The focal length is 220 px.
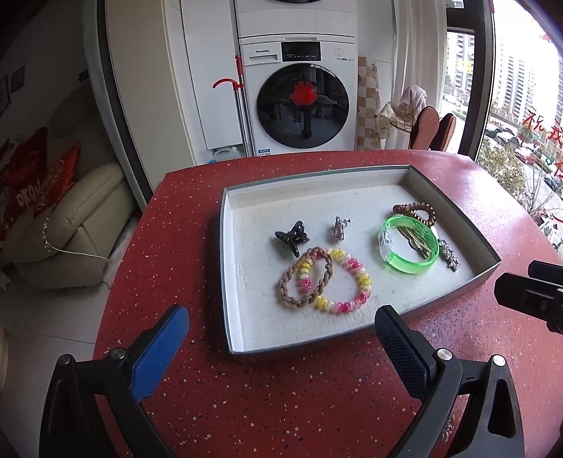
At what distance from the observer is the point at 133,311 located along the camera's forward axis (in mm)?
198

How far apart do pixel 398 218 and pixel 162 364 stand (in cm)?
26.4

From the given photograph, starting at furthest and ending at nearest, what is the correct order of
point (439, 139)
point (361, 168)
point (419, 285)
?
1. point (439, 139)
2. point (361, 168)
3. point (419, 285)

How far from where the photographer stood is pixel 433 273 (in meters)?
0.198

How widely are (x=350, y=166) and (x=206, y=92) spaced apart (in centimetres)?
98.1

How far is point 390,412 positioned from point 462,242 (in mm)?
222

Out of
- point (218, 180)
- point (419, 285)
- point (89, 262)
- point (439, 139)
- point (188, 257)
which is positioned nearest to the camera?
point (419, 285)

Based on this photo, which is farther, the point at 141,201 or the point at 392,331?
the point at 141,201

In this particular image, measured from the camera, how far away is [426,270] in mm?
201

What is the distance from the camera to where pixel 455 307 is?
0.168 metres

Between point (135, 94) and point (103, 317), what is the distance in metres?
0.889

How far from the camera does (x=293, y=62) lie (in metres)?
0.890

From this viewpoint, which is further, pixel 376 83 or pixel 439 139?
pixel 376 83

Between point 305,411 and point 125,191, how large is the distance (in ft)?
3.890

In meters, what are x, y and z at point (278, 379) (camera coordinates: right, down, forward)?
(-0.002, 0.117, 0.146)

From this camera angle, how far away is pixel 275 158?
0.422 meters

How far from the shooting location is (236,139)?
117.7 centimetres

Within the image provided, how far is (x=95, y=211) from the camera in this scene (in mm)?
681

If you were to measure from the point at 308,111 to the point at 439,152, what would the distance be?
2.693 feet

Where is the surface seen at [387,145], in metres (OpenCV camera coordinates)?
(0.668, -0.534, 1.235)

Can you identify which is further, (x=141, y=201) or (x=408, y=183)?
(x=141, y=201)

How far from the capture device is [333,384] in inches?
5.46

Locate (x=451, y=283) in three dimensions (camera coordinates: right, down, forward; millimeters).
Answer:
(184, 56, 186)
